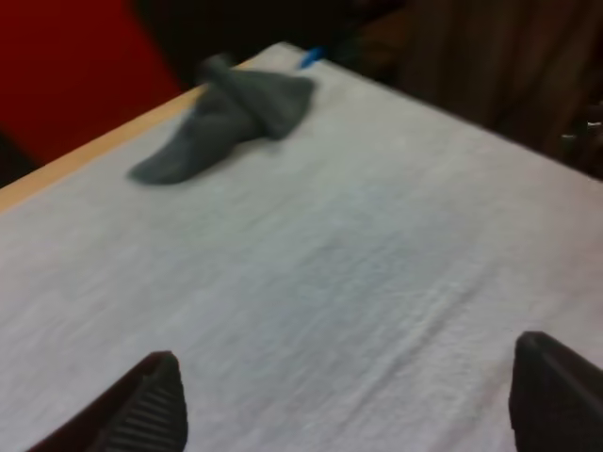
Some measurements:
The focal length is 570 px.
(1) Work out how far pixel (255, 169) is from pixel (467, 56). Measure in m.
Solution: Just about 0.963 meters.
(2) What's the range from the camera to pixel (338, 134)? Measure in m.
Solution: 0.701 meters or so.
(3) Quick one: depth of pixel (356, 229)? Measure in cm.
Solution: That's 58.6 centimeters.
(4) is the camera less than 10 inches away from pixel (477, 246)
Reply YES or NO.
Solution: NO
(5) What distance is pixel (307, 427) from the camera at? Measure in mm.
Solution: Estimated at 436 millimeters.
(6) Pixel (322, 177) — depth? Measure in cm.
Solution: It's roughly 64.3 centimeters from the lens.
